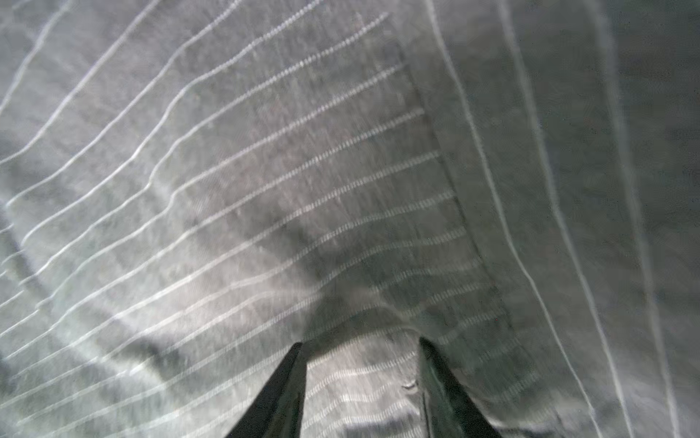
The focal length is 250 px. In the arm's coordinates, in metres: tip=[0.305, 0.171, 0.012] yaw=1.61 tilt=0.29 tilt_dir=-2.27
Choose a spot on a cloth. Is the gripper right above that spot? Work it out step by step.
Cloth: at (356, 177)
Where the gripper would land: (360, 341)
Gap right in the picture ~ -0.001 m
Gap up in the picture ~ 0.063 m
Picture right, in the arm's axes = (cos(yaw), sin(yaw)) = (cos(1.61), sin(1.61)) = (-0.039, 0.999)
Picture up, in the arm's axes = (-sin(yaw), cos(yaw)) = (-0.999, -0.039)
Move = gap right * picture right + gap up * picture up = -0.001 * (-0.039, 0.999) + 0.063 * (-0.999, -0.039) = (-0.063, -0.003) m
Goal = tip + move = (0.305, 0.171) + (-0.063, -0.003) = (0.242, 0.168) m
Distance to move = sqrt((-0.063)**2 + (-0.003)**2) = 0.063 m
Lined up (within 0.02 m)? 0.063 >= 0.02, so no
